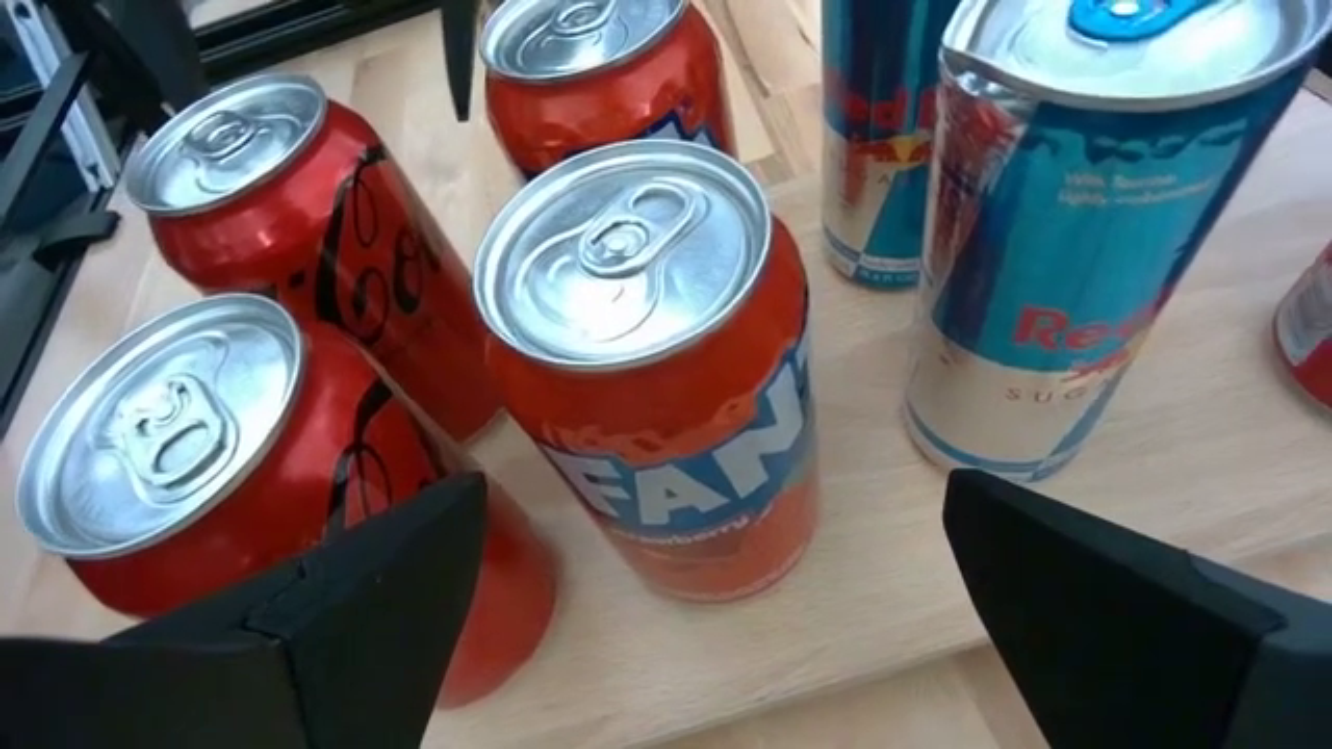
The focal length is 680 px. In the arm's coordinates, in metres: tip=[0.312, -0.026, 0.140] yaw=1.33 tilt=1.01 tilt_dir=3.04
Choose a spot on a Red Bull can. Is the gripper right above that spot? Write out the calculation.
Red Bull can: at (1093, 229)
Where the gripper would land: (778, 663)
Error right in the image ≈ 0.068 m
Error up in the image ≈ 0.040 m
Image right, in the arm's axes = (cos(yaw), sin(yaw)) = (cos(1.33), sin(1.33)) = (0.238, 0.971)
Image up, in the arm's axes = (-sin(yaw), cos(yaw)) = (-0.971, 0.238)
Move = error right · image right + error up · image up = 0.068 · (0.238, 0.971) + 0.040 · (-0.971, 0.238) = (-0.023, 0.076) m
Goal = tip + move = (0.312, -0.026) + (-0.023, 0.076) = (0.289, 0.050) m
Length of the move = √((-0.023)² + 0.076²) = 0.079 m
Lined up (within 0.02 m)? 0.079 ≥ 0.02, so no
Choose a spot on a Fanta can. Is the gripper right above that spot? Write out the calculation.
Fanta can: at (650, 356)
Where the gripper would land: (778, 663)
Error right in the image ≈ -0.009 m
Error up in the image ≈ 0.019 m
Image right, in the arm's axes = (cos(yaw), sin(yaw)) = (cos(1.33), sin(1.33)) = (0.238, 0.971)
Image up, in the arm's axes = (-sin(yaw), cos(yaw)) = (-0.971, 0.238)
Move = error right · image right + error up · image up = -0.009 · (0.238, 0.971) + 0.019 · (-0.971, 0.238) = (-0.021, -0.004) m
Goal = tip + move = (0.312, -0.026) + (-0.021, -0.004) = (0.291, -0.030) m
Length of the move = √((-0.021)² + (-0.004)²) = 0.021 m
Lined up (within 0.02 m)? 0.021 ≥ 0.02, so no
